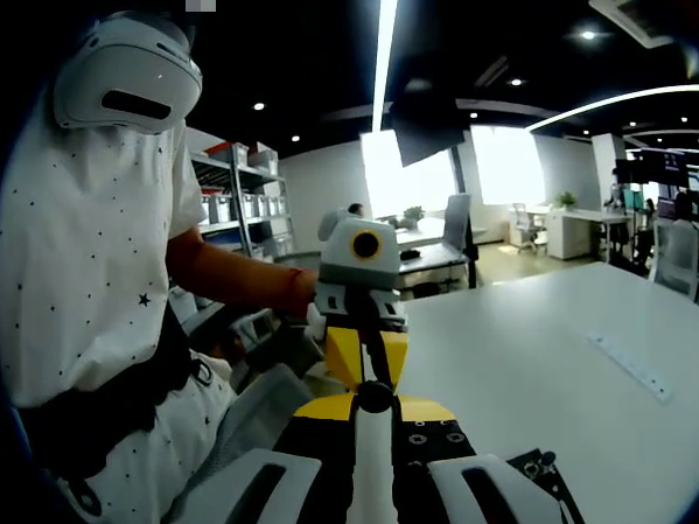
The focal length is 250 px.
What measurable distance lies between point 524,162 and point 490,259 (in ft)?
7.785

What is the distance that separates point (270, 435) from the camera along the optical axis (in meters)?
0.268

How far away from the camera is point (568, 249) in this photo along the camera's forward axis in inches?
106.31

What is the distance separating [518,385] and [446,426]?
415 mm

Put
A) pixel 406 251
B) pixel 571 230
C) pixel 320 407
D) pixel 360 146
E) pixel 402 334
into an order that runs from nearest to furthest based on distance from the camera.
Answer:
pixel 320 407, pixel 402 334, pixel 406 251, pixel 571 230, pixel 360 146

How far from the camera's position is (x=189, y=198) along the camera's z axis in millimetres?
309

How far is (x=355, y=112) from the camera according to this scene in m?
3.556

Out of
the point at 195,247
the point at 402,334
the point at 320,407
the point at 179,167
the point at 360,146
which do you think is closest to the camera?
the point at 320,407

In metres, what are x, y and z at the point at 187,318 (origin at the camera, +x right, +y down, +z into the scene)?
(-1.013, 0.325, 1.269)

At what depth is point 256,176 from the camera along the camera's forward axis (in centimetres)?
269.9

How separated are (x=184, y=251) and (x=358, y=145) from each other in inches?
178.35

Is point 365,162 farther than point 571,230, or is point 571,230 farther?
point 365,162

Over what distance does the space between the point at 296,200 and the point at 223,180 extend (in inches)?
96.24

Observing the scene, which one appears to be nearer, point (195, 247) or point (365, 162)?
point (195, 247)

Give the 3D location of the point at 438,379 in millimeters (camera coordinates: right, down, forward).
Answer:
(171, 230, 422)

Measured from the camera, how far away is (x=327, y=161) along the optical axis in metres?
4.462

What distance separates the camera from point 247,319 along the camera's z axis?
1.671 metres

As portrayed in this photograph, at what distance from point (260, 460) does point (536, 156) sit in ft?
19.081

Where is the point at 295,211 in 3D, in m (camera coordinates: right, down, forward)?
(-1.043, -0.974, 4.658)

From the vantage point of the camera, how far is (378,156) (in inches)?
167.70

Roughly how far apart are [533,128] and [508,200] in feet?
6.155

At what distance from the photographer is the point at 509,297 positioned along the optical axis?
2.244 feet

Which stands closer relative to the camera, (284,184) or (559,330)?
(559,330)
